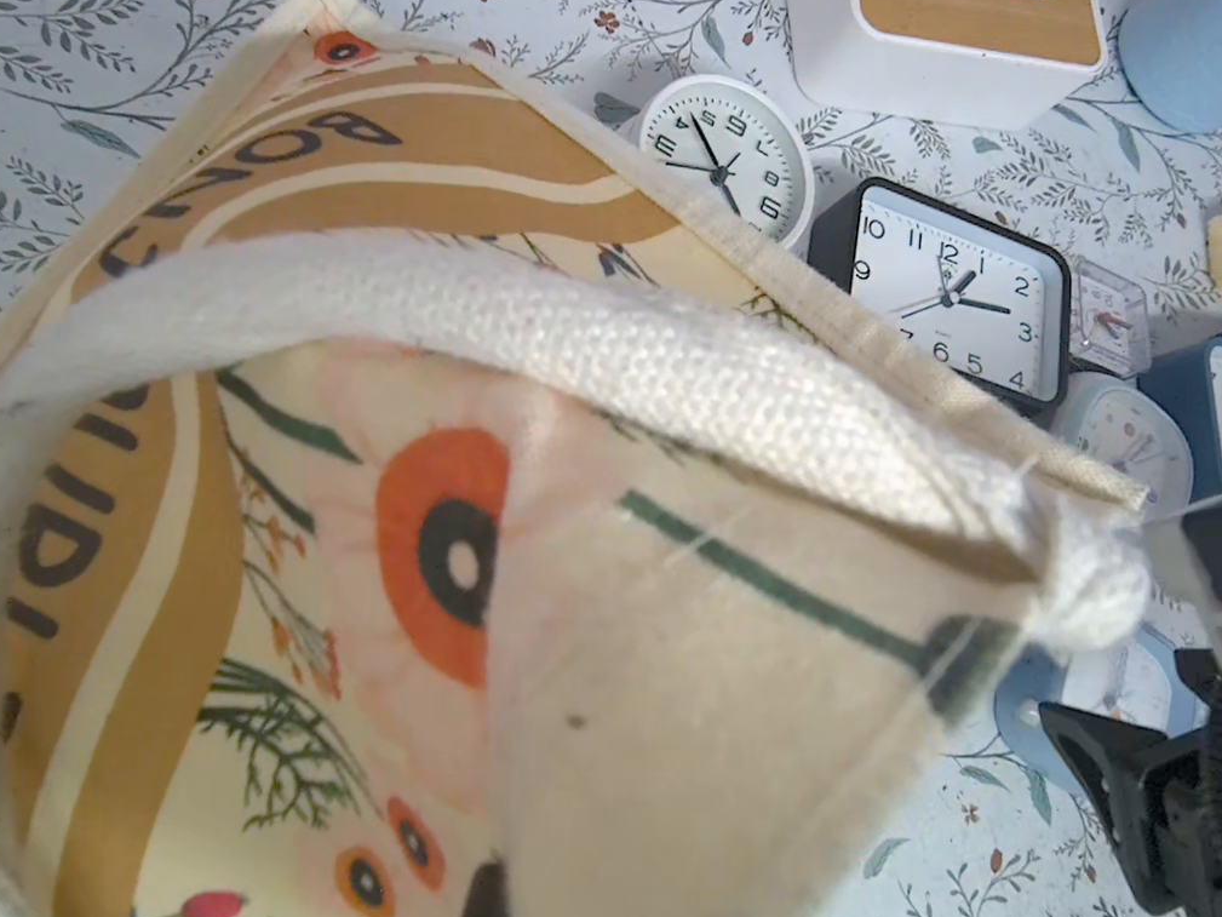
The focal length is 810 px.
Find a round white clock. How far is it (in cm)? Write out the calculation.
Position in the image: (712, 124)
Opposite edges: (660, 90), (812, 199)
Size in the image = sqrt((812 - 660)**2 + (199 - 90)**2) = 187 px
Real size ~ 9.4 cm
Depth = focal length * real size / size in the image = 810 * 9.4 / 187 = 40.7 cm
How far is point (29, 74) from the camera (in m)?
0.383
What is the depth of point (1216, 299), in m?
0.552
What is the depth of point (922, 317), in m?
0.448
